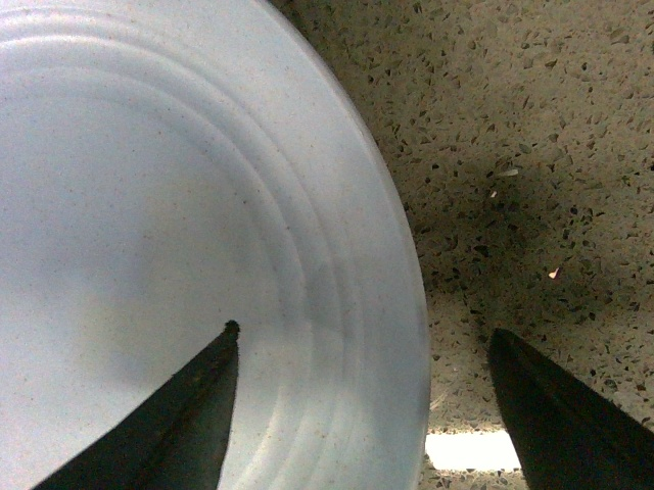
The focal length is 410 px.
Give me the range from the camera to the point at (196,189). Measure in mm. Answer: 118mm
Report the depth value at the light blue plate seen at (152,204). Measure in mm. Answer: 119mm
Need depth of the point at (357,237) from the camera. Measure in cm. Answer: 10.2cm
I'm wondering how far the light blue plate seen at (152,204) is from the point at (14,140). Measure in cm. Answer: 4.6cm
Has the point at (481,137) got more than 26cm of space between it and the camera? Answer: No
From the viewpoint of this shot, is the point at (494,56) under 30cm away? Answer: Yes
